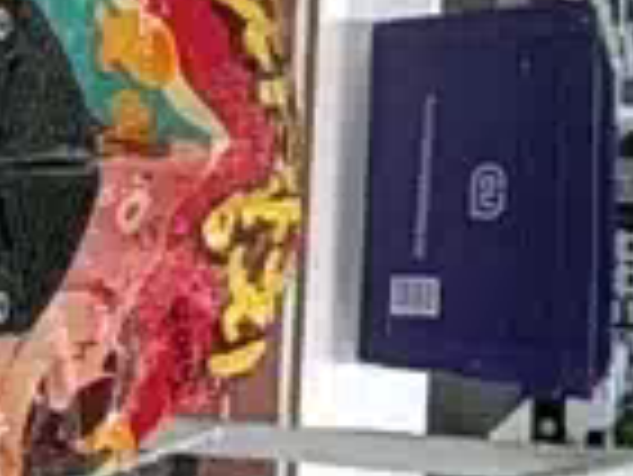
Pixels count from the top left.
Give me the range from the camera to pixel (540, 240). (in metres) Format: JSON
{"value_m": 1.272}
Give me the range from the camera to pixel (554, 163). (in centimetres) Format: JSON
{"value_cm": 126.9}
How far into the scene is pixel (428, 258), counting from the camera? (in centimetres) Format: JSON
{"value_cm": 134.5}
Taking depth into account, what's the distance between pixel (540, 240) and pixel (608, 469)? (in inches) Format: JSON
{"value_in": 34.7}
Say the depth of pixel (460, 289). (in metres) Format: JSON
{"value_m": 1.319}
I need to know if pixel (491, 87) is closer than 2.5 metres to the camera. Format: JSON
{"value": true}
